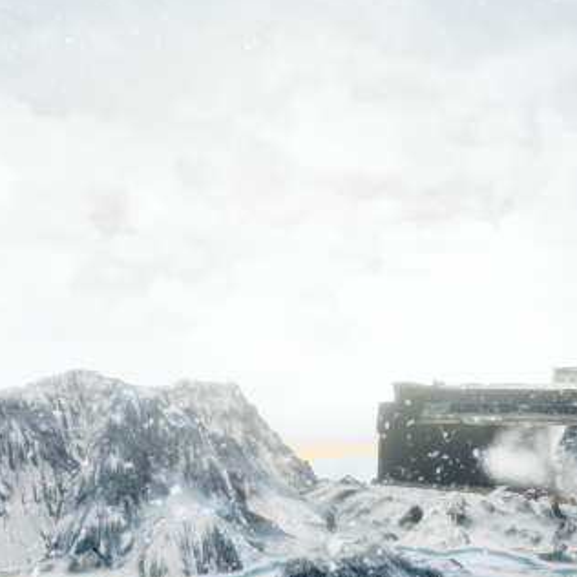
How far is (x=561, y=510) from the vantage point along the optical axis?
23427 millimetres

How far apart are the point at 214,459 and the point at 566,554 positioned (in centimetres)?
1300

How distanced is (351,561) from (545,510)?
1054 cm

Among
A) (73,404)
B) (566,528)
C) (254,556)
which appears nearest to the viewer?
(254,556)

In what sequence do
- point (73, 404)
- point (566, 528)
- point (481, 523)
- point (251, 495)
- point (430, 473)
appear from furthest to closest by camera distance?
point (430, 473), point (73, 404), point (251, 495), point (481, 523), point (566, 528)

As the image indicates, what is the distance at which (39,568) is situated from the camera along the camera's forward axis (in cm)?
1869

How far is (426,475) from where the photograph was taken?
2983 cm

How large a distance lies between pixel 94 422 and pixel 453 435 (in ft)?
54.3

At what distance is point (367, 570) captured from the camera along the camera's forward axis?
15925mm

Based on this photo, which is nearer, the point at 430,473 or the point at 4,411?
the point at 4,411

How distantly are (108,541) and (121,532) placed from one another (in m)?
0.50

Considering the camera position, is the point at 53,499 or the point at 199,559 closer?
the point at 199,559

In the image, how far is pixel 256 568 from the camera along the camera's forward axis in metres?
19.4

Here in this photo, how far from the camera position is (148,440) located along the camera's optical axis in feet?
81.8

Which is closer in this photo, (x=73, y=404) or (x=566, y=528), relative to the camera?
(x=566, y=528)

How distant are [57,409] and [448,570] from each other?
1702 centimetres

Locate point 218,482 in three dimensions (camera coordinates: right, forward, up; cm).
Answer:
(-261, 2415, -731)

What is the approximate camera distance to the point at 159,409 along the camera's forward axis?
26.6m

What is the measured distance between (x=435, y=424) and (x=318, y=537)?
940 cm

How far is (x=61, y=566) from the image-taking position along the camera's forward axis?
18.9m

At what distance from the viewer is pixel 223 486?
2416cm

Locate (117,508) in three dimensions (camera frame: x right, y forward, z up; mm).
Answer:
(-5615, 21259, -7176)

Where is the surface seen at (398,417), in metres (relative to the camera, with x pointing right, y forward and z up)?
(5.86, 31.60, -6.52)
